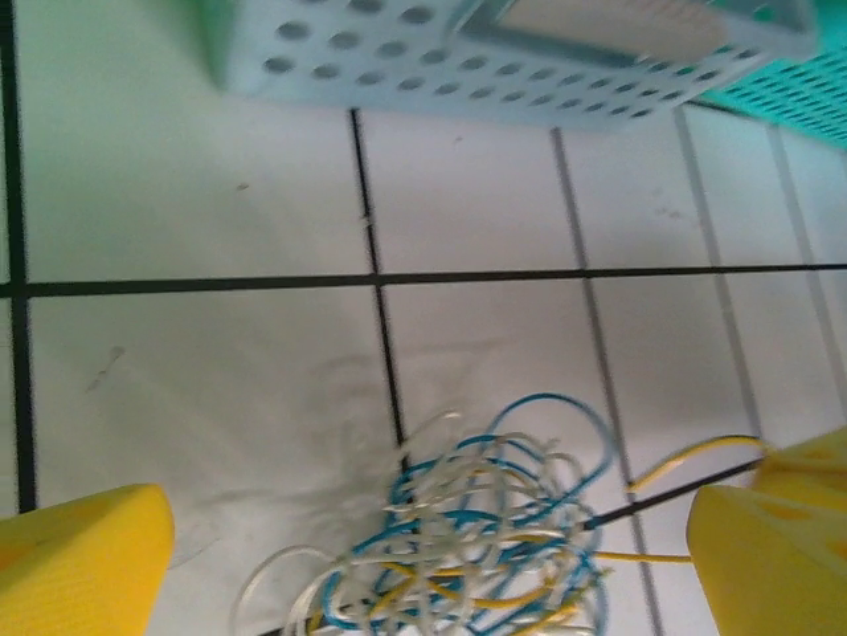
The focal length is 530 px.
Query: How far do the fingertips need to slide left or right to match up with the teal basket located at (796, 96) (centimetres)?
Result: right by 20.7 centimeters
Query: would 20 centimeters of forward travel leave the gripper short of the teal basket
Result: yes
